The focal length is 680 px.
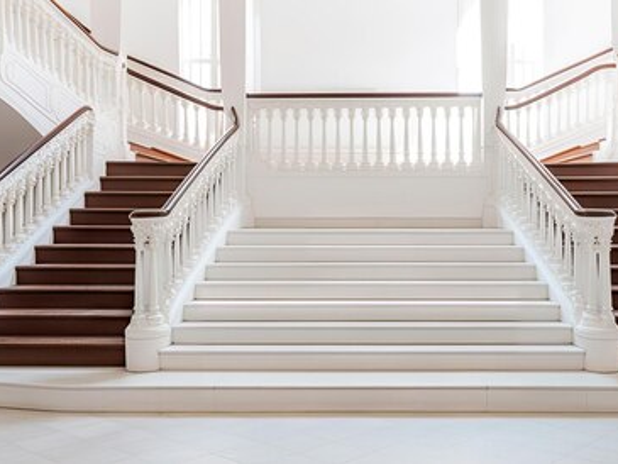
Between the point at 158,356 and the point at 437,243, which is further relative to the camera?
the point at 437,243

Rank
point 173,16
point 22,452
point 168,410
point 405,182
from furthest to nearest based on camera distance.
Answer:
point 173,16
point 405,182
point 168,410
point 22,452

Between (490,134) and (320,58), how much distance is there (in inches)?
203

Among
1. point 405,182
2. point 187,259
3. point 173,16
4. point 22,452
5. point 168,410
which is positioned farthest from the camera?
point 173,16

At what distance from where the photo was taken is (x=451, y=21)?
467 inches

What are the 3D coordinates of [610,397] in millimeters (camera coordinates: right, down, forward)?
(1981, 1087, 4354)

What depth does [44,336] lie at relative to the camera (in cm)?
561

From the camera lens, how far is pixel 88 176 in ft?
25.3

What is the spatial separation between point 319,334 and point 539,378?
5.49 feet

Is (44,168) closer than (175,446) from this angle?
No

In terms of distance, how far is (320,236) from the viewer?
6.82m

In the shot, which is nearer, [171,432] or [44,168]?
[171,432]

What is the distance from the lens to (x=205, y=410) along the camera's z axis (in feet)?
15.1

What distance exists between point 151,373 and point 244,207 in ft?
9.79

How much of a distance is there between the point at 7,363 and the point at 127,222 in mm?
2146

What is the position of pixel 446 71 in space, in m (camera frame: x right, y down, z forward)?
(2.41, -2.80, 11.82)

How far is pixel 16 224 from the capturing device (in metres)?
6.56

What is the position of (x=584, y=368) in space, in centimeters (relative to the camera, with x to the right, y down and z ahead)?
(200, 99, 481)

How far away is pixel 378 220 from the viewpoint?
307 inches

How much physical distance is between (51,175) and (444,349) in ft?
14.4

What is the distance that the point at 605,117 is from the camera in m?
8.40

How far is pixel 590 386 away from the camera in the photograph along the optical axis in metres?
4.37

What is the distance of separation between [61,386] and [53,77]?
4.21 meters
